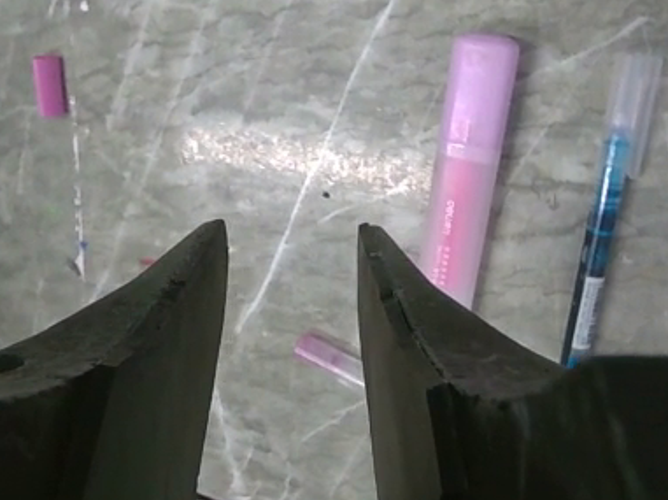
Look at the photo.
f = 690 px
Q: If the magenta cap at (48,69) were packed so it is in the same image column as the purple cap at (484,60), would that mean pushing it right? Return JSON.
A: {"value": "yes"}
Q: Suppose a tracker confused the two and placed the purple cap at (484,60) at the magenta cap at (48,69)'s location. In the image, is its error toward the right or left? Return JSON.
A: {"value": "left"}
